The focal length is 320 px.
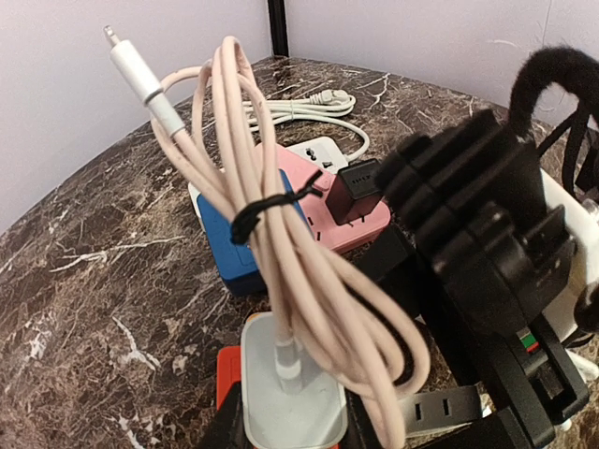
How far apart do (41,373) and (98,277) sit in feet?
0.375

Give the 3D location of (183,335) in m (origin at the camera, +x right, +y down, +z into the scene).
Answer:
(-0.085, 0.087, 0.236)

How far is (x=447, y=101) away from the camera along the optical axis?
0.480 m

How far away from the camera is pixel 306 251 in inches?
2.63

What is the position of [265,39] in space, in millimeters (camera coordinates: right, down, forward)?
(-66, -467, 713)

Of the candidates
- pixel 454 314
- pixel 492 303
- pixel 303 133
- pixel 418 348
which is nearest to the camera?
pixel 492 303

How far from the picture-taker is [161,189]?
36.7cm

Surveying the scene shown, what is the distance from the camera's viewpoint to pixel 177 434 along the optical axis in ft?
0.592

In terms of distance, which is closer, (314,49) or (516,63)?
(516,63)

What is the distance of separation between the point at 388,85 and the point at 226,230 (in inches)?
18.98

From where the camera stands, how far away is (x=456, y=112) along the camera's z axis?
45.3 centimetres

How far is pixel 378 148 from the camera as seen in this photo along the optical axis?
1.278ft

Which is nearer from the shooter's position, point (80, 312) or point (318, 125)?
point (80, 312)

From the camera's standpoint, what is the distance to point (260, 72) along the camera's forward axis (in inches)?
24.18

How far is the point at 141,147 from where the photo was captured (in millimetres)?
446

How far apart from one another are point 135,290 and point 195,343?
8.4 cm

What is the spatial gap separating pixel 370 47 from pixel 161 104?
0.711 metres

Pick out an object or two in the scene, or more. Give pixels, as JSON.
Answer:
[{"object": "blue cube", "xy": [229, 243]}]
